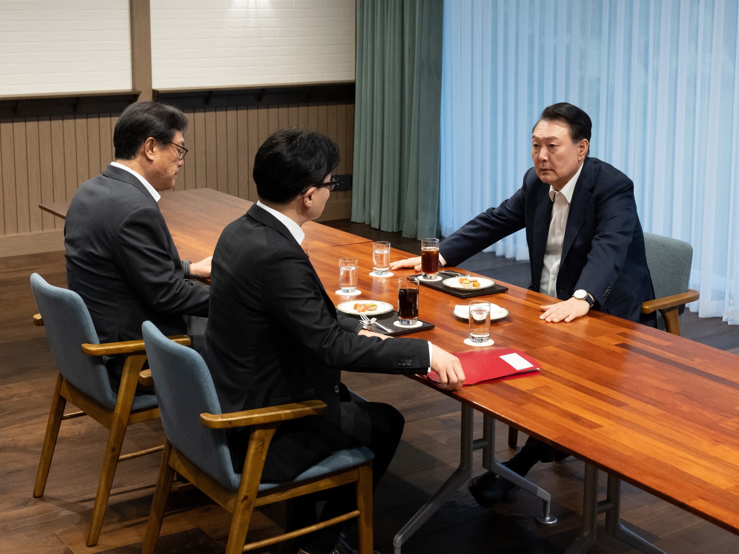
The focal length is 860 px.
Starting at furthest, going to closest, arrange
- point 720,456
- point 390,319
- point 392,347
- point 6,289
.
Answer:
point 6,289 → point 390,319 → point 392,347 → point 720,456

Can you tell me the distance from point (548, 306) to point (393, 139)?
4.90m

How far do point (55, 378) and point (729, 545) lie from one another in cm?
313

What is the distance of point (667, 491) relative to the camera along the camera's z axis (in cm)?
167

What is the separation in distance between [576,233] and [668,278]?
462 mm

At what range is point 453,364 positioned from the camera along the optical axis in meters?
2.20

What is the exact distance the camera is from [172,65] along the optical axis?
7.20m

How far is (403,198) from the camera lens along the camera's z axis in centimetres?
770

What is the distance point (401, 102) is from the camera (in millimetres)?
7547

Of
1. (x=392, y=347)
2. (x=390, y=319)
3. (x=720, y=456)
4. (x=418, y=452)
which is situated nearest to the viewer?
(x=720, y=456)

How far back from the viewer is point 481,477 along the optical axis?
312 cm

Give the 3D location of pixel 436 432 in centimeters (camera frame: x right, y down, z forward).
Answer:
(29, 68, 375)

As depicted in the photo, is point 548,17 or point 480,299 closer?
point 480,299

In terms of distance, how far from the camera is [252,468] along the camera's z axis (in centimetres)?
220

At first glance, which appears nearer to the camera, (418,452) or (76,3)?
(418,452)

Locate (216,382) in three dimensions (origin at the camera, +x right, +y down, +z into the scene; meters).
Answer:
(-0.41, 0.28, 2.32)

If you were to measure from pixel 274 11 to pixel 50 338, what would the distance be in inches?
212

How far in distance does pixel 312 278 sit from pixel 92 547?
4.31ft

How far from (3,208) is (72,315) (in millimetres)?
4430

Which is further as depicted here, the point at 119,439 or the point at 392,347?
the point at 119,439

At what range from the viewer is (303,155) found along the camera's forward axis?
2.26 m

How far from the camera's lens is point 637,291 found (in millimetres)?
3174

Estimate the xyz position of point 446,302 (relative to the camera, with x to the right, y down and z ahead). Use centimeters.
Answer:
(26, 9, 294)
